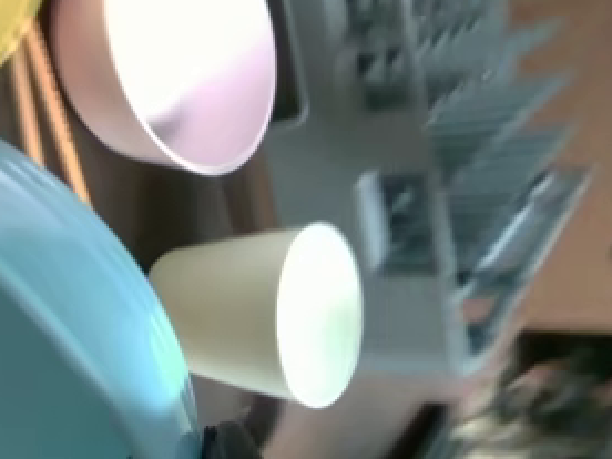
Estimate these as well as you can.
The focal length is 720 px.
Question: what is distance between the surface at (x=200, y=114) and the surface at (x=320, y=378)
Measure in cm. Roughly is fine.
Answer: 14 cm.

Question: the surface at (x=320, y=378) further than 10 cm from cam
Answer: Yes.

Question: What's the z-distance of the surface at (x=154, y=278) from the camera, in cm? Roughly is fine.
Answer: 34 cm.

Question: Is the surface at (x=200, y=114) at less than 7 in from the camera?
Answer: No.

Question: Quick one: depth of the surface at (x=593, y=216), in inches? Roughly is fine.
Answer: 36 in.

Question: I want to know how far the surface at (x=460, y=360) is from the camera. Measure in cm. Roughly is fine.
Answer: 45 cm.

